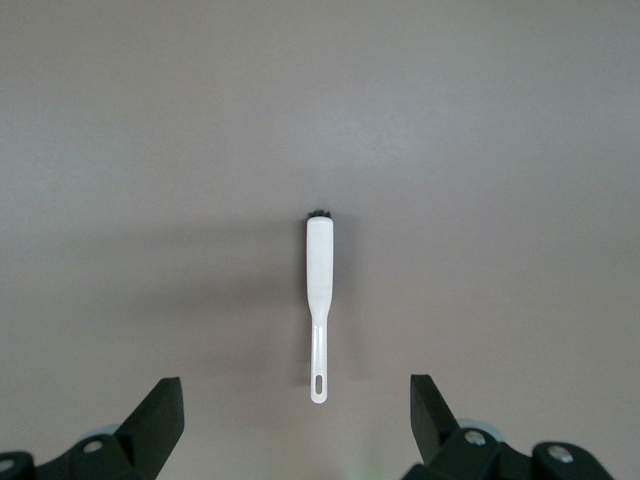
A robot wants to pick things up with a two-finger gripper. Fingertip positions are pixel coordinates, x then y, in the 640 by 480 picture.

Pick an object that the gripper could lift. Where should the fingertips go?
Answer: [[301, 301], [337, 301]]

